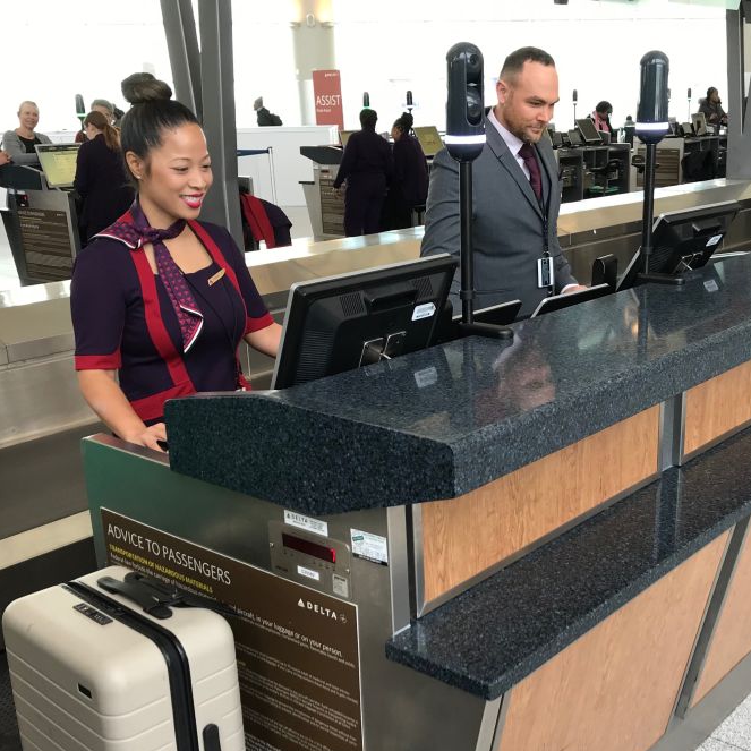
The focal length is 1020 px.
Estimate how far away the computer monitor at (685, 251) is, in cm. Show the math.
Edges: (616, 289), (739, 204)
Physical size ≈ 38.9 cm
Apparent size = √((739 − 616)² + (289 − 204)²) = 150 px
Depth = focal length × physical size / apparent size = 1020 × 38.9 / 150 = 264.5 cm
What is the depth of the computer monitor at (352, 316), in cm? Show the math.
Edges: (273, 388), (452, 258)
Physical size ≈ 39.2 cm
Apparent size = √((452 − 273)² + (388 − 258)²) = 221 px
Depth = focal length × physical size / apparent size = 1020 × 39.2 / 221 = 180.9 cm
